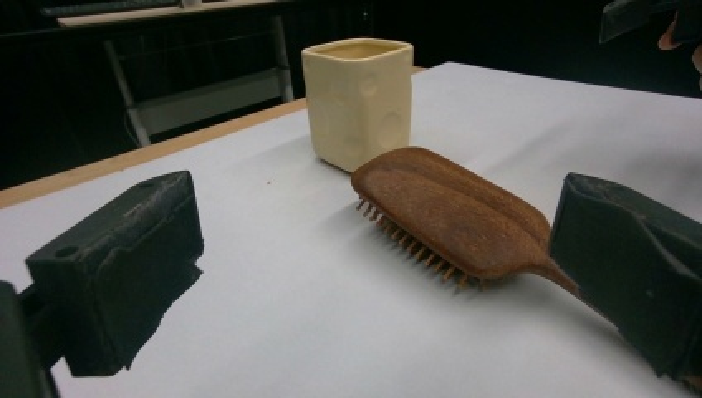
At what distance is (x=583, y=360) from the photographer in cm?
18.2

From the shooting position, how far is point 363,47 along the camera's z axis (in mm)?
361

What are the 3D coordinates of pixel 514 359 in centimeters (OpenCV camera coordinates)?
(8.4, 8.3, 18.5)

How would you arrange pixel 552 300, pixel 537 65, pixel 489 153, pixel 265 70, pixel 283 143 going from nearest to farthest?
1. pixel 552 300
2. pixel 489 153
3. pixel 283 143
4. pixel 537 65
5. pixel 265 70

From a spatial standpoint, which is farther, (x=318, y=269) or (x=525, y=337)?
(x=318, y=269)

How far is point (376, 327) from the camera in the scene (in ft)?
0.675

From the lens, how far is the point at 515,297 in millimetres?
219

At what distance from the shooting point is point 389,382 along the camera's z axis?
0.584 ft

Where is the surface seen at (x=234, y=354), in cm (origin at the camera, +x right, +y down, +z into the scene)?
(-6.4, 8.4, 19.5)

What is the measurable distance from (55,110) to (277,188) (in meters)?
1.433

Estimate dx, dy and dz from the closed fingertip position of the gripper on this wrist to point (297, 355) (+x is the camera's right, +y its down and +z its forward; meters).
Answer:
(-0.034, 0.088, 0.085)

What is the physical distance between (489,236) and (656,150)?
0.954 feet

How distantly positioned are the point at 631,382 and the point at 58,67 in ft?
5.619

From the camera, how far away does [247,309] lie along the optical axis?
8.68 inches

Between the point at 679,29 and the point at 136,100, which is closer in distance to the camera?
the point at 679,29

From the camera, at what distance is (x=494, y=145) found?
39.5 centimetres

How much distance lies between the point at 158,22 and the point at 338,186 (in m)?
0.902

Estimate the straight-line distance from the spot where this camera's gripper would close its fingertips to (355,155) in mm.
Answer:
225

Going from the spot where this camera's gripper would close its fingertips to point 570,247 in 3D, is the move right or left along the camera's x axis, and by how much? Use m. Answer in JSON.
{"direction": "right", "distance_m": 0.039}

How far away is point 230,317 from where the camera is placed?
0.709 ft

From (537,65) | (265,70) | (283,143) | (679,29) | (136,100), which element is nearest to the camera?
(679,29)

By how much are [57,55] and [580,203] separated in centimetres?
169.9

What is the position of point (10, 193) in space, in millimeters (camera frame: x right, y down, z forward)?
(-363, -7, 380)

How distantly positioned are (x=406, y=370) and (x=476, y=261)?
2.72 inches

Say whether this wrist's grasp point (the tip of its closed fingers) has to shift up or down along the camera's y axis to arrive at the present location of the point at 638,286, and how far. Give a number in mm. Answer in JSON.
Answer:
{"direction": "down", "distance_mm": 19}

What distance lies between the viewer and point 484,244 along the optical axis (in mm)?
204

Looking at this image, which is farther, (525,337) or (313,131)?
(313,131)
